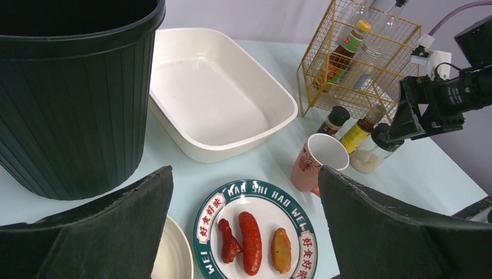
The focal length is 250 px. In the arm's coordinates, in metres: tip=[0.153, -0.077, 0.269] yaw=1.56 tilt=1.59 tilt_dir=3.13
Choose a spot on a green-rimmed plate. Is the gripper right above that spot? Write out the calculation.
Green-rimmed plate: pixel (255, 197)
Going straight down, the gripper lands at: (194, 278)
Offset right in the image ≈ 0.090 m
Offset up in the image ≈ 0.132 m
Image right, in the arm's axes = (cos(yaw), sin(yaw)) = (cos(1.56), sin(1.56)) = (0.011, 1.000)
Image up, in the arm's axes = (-sin(yaw), cos(yaw)) = (-1.000, 0.011)
Move = offset right × image right + offset up × image up = 0.090 × (0.011, 1.000) + 0.132 × (-1.000, 0.011) = (-0.131, 0.091) m
New position = tip + move = (0.153, -0.077) + (-0.131, 0.091) = (0.022, 0.014) m
Distance to move = √((-0.131)² + 0.091²) = 0.160 m
Lined up (within 0.02 m)? 0.160 ≥ 0.02, so no
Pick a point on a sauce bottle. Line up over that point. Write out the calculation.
Sauce bottle: pixel (362, 128)
Going straight down, the gripper lands at: (194, 278)
Offset right in the image ≈ 0.298 m
Offset up in the image ≈ 0.272 m
Image right, in the arm's axes = (cos(yaw), sin(yaw)) = (cos(1.56), sin(1.56)) = (0.011, 1.000)
Image up, in the arm's axes = (-sin(yaw), cos(yaw)) = (-1.000, 0.011)
Move = offset right × image right + offset up × image up = 0.298 × (0.011, 1.000) + 0.272 × (-1.000, 0.011) = (-0.269, 0.301) m
New position = tip + move = (0.153, -0.077) + (-0.269, 0.301) = (-0.116, 0.224) m
Distance to move = √((-0.269)² + 0.301²) = 0.404 m
Lined up to begin with (within 0.02 m)? 0.404 ≥ 0.02, so no
